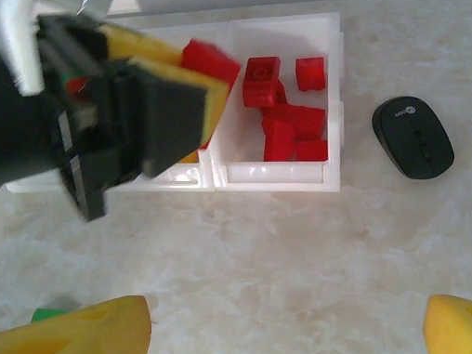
Should the operator aim the camera further left or right to frame the black mouse in the middle?
A. left B. right

B

Sorting detections by x ascending, would the black mouse come before or after an object sitting exactly at the image centre?
A. after B. before

A

